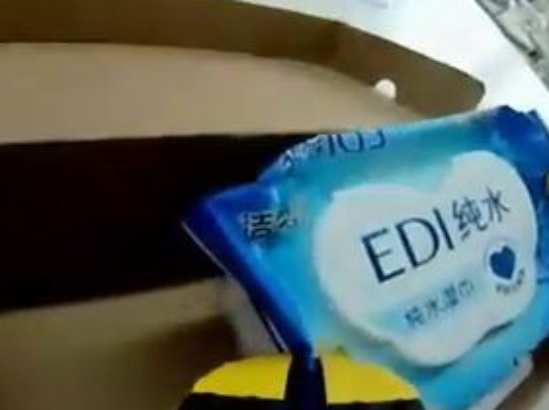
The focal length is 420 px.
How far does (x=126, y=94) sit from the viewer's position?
16.7 cm

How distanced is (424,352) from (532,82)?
0.786m

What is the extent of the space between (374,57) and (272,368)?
259mm

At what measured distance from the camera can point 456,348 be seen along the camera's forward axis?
136 mm

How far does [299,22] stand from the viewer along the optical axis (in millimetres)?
308

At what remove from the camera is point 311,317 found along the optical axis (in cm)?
12.4

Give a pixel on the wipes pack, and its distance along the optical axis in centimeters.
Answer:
[415,246], 14.4 centimeters

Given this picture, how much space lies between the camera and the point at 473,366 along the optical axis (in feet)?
0.448

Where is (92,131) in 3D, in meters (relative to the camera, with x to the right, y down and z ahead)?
(-0.063, -0.024, 0.131)

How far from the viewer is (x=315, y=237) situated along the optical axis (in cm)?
13.4

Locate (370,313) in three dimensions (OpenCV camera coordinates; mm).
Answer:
(31, 37, 132)

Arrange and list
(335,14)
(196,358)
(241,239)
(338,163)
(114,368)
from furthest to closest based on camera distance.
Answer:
(335,14) → (196,358) → (114,368) → (338,163) → (241,239)

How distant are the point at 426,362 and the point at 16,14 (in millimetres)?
283

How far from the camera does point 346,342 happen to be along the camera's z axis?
0.126 m

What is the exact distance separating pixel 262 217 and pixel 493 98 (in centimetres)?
54.2

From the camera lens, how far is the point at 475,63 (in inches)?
22.60

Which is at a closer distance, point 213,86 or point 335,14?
point 213,86

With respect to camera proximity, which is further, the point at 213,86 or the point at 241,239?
the point at 213,86
